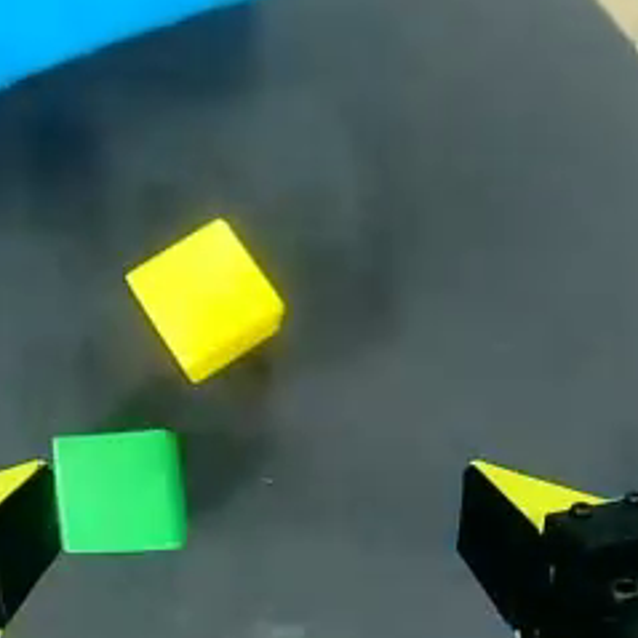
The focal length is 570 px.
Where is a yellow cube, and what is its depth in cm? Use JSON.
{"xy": [212, 305], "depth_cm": 14.0}
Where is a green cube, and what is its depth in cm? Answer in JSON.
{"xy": [116, 479], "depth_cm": 12.5}
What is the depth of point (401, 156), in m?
0.185
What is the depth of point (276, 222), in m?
0.176
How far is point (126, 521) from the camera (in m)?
0.123
